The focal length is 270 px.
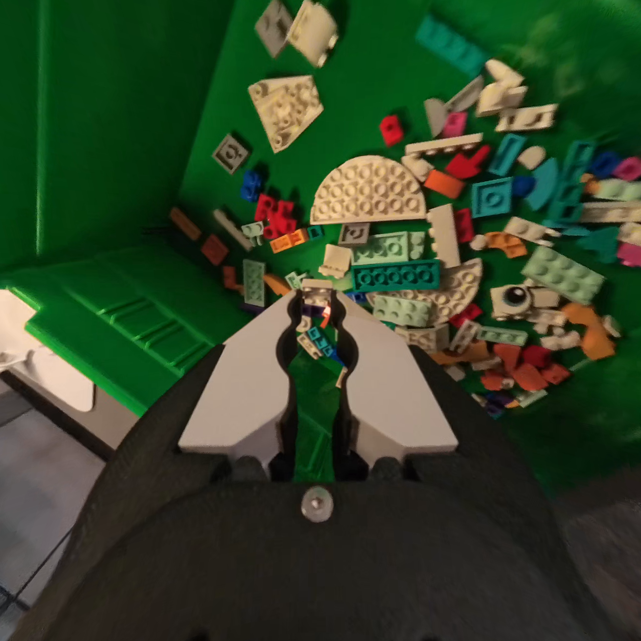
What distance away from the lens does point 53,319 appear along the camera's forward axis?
13.1 cm

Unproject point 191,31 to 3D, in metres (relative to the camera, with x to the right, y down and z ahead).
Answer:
(-0.061, -0.137, 0.128)

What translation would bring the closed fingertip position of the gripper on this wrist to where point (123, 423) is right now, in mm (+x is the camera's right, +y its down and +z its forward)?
(-244, 142, 181)

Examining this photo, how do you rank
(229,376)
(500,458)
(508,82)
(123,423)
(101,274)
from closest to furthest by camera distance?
1. (500,458)
2. (229,376)
3. (508,82)
4. (101,274)
5. (123,423)

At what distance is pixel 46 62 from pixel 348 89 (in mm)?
122

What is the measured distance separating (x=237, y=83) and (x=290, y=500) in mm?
195

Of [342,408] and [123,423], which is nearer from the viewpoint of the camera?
[342,408]

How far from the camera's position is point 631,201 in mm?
117

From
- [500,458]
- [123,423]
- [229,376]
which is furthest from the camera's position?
[123,423]

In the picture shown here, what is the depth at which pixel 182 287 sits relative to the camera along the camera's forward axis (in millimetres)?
184

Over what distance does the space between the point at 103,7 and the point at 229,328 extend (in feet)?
0.49

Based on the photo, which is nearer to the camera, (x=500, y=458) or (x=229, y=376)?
(x=500, y=458)

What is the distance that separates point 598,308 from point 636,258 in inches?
1.10

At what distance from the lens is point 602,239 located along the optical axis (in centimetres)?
12.2

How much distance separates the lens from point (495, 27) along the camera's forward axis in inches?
4.02

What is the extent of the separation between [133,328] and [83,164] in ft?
0.27

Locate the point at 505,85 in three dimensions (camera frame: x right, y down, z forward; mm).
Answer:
(78, -98, 113)

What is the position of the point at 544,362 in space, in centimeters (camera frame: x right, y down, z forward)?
(12.3, 2.3, 14.7)

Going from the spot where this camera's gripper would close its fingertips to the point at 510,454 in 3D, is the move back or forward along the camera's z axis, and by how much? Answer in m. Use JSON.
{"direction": "back", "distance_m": 0.090}

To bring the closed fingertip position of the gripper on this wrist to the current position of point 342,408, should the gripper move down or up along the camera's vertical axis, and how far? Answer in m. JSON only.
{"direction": "down", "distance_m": 0.040}

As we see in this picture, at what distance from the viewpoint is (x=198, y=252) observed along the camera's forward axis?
0.20 meters

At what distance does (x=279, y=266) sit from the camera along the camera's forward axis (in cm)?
18.4

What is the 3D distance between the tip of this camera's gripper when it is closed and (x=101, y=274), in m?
0.13

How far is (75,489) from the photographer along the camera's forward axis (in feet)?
6.22

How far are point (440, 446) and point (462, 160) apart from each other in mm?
128

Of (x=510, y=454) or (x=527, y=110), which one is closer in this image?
(x=510, y=454)

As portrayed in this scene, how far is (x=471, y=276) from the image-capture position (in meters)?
0.15
